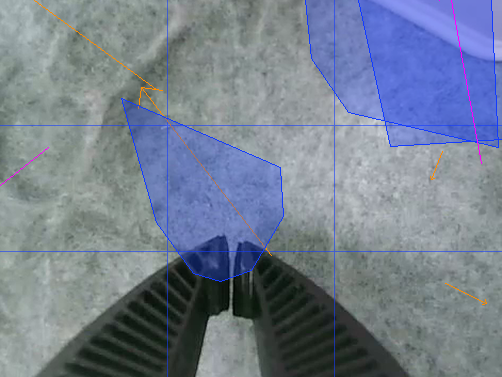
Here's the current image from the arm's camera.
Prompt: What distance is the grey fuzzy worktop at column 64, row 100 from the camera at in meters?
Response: 0.162

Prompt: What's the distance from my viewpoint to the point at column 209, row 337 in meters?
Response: 0.146

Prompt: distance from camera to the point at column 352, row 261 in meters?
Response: 0.151

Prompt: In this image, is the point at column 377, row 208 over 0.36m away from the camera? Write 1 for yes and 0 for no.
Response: 0

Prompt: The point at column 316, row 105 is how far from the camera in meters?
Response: 0.160

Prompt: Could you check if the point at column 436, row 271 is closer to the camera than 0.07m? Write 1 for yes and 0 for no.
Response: 0

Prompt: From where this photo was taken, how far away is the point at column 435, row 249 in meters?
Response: 0.151

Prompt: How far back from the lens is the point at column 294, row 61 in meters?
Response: 0.163

